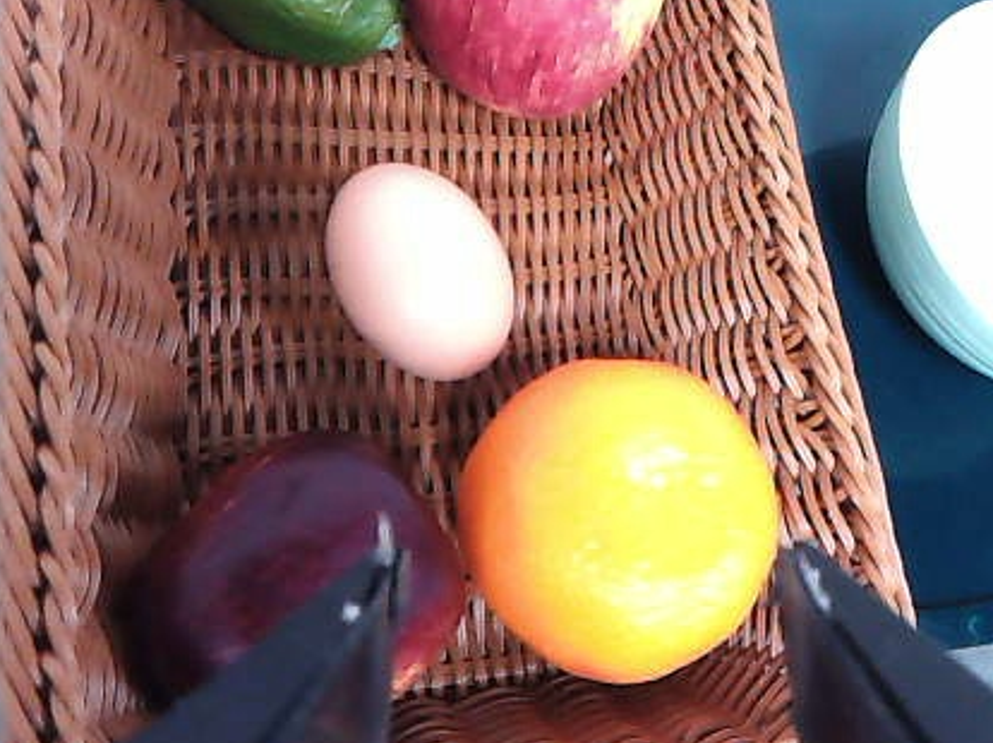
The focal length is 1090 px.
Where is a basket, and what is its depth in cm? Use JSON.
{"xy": [94, 221], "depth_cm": 24.6}
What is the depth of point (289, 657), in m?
0.098
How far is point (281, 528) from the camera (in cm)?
21.8
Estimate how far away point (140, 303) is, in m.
0.262
